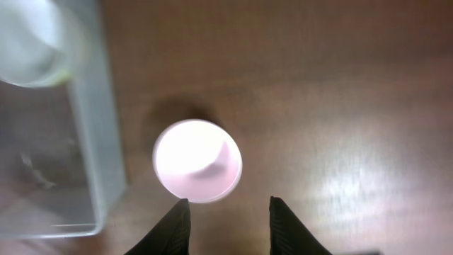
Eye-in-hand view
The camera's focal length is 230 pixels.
In the gripper's forward direction, the gap from the tips to the pink bowl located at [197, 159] measures 24.1 cm.
The side of the gripper that the pink bowl is on is the left.
